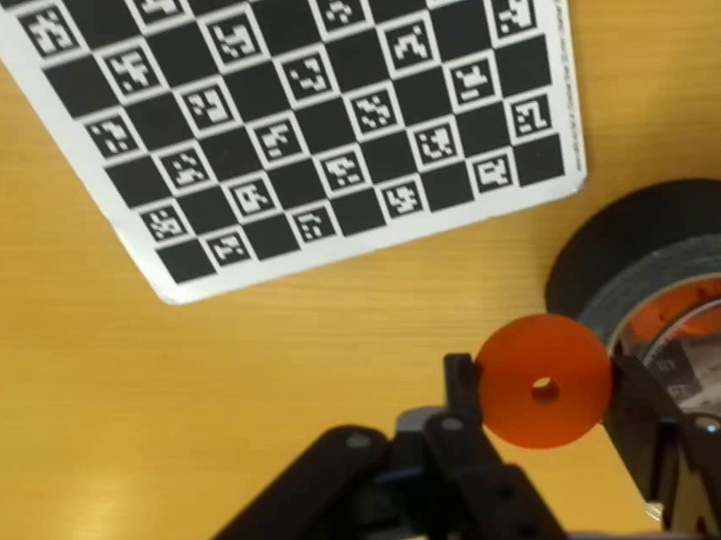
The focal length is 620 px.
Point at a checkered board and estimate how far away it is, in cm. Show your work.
Position in the image: (293, 133)
Opposite edges: (63, 151), (583, 151)
Span in pixels = 583 - 63 = 520 px
True span ≈ 20.8 cm
Distance from the camera = focal length × true span / span in pixels = 620 × 20.8 / 520 = 24.8 cm
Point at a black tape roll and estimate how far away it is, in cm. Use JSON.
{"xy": [694, 228], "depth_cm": 24.7}
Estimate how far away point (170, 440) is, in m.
0.38
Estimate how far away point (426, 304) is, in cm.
31.8
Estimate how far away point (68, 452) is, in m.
0.38
